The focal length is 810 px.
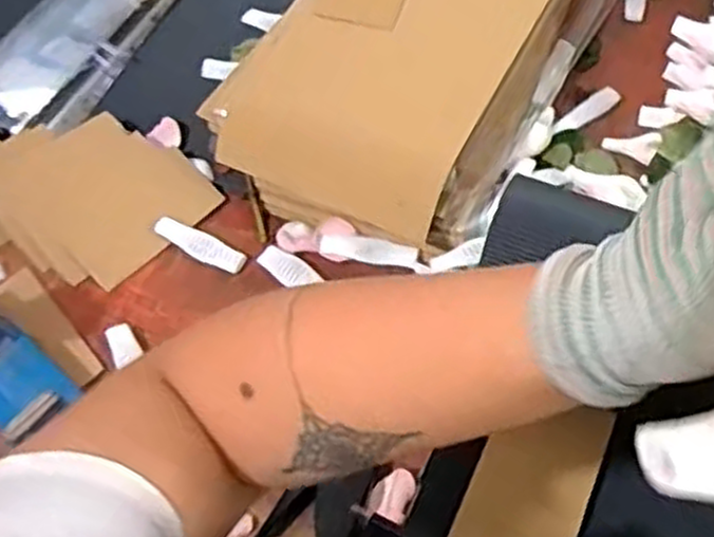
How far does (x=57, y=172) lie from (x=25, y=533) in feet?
1.99

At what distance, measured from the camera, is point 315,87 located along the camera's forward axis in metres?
0.76

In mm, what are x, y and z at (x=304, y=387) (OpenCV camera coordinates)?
(-19, 43, 302)

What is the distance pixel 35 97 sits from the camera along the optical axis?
0.85m

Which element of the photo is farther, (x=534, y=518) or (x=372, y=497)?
(x=372, y=497)

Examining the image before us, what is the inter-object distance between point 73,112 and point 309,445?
2.180 feet

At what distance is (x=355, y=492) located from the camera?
64.8cm

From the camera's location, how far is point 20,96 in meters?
0.84

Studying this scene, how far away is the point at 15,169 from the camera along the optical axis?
822 mm

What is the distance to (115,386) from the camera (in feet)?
1.11

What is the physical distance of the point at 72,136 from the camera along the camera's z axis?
833 millimetres

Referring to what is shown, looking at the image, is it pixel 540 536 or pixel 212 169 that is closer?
pixel 540 536

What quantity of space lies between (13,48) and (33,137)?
9.4 centimetres

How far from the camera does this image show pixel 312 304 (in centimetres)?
31.6

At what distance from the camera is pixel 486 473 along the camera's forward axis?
0.57m

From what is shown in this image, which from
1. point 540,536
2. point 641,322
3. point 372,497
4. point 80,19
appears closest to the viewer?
point 641,322

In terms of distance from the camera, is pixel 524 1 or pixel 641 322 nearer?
pixel 641 322

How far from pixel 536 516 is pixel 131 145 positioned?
0.53 meters

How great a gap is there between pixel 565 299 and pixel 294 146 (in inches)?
22.23

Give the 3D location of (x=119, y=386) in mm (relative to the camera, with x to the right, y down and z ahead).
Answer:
(-93, 46, 335)

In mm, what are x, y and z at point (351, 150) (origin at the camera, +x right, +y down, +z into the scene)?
(-5, -114, 785)

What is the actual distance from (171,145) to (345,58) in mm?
201

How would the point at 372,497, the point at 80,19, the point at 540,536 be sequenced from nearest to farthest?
the point at 540,536 < the point at 372,497 < the point at 80,19
